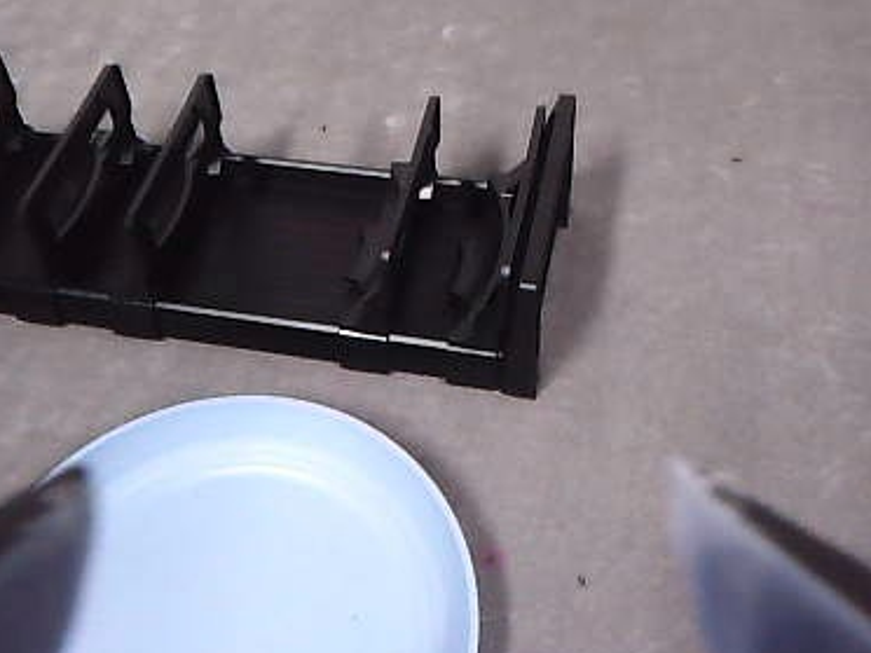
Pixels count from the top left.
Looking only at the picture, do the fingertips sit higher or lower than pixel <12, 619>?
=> higher
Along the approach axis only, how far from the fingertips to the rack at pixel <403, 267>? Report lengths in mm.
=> about 359 millimeters
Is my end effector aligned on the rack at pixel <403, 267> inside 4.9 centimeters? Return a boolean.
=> false
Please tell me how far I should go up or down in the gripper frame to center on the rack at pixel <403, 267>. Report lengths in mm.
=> down by 101 millimeters
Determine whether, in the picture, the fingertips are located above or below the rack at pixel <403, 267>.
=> below
